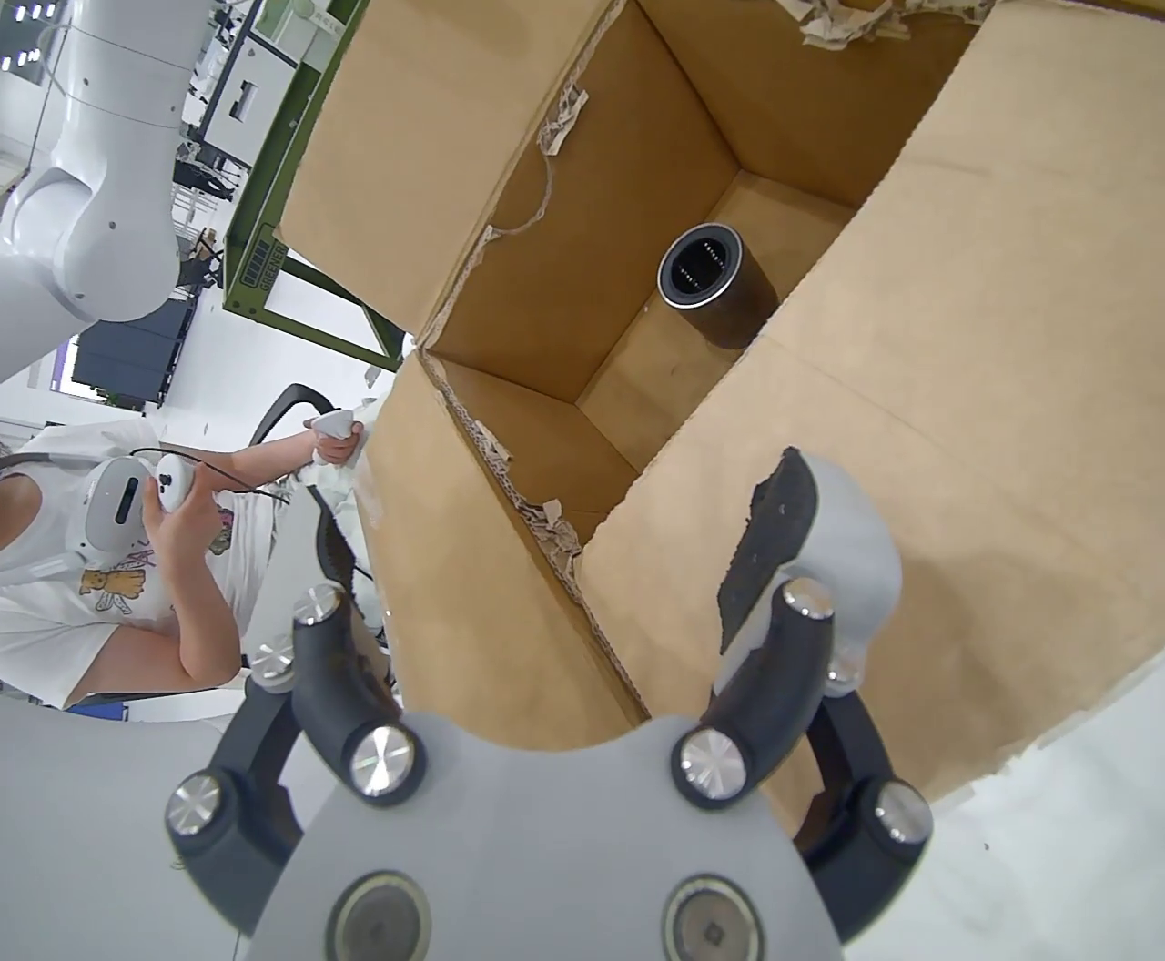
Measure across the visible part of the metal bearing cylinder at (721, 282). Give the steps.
Physical span ≈ 4.8 cm
Endpoints: (687, 320), (749, 252)
Span in pixels = √((749 − 687)² + (320 − 252)²) = 92 px
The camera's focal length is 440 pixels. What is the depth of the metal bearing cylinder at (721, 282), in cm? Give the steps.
Depth = focal length × physical span / span in pixels = 440 × 4.8 / 92 = 23.0 cm
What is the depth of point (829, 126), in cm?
19.4
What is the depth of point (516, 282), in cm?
27.8
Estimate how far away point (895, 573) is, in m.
0.073
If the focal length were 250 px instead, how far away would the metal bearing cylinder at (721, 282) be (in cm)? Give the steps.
Depth = focal length × physical span / span in pixels = 250 × 4.8 / 92 = 13.0 cm
